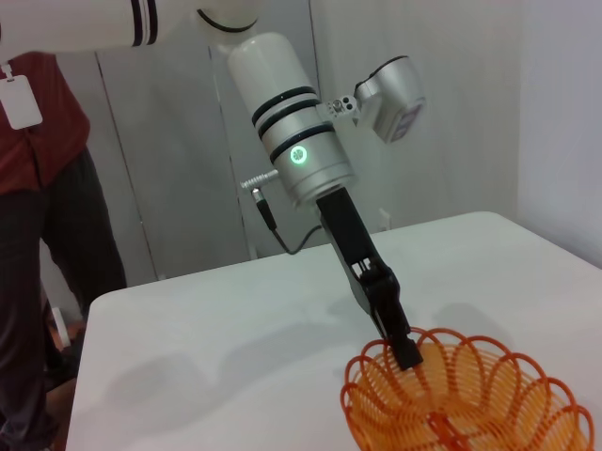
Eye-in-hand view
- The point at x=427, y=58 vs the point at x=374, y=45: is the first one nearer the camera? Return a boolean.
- true
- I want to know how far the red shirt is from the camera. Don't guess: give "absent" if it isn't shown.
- 47.7 in
